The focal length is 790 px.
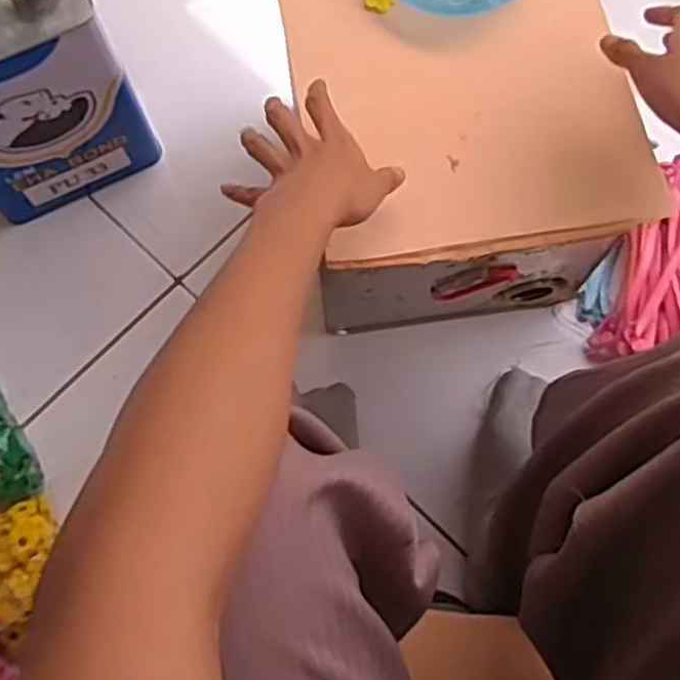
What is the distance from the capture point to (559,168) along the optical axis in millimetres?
521

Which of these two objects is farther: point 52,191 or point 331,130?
point 52,191

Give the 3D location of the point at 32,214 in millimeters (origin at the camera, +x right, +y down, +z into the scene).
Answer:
(-299, -124, 769)

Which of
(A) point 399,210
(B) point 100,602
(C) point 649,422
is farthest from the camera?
(A) point 399,210

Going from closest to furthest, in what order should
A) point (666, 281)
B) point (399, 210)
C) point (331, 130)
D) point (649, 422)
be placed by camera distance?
point (649, 422)
point (331, 130)
point (399, 210)
point (666, 281)

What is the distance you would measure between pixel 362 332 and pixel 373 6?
31.0 cm

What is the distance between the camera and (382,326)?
0.740 meters

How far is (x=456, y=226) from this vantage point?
1.728 feet

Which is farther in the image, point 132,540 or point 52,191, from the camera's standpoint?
point 52,191

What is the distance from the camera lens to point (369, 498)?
1.195 ft

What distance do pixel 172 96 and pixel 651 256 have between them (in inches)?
23.20

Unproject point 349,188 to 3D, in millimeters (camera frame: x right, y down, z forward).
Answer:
(5, -81, 414)

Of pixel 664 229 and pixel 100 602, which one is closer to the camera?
pixel 100 602

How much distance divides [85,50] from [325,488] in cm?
43.4

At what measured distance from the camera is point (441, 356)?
2.477 ft

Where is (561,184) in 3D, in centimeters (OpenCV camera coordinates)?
(15.0, -10.6, 52.2)

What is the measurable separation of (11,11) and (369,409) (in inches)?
17.40

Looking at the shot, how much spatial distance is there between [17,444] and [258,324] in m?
0.466

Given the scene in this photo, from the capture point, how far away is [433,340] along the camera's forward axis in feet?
2.515

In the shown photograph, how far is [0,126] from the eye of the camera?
0.634 metres

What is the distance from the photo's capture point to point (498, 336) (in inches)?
29.87

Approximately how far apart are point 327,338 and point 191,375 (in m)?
0.477

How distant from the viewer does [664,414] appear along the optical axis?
0.365 metres
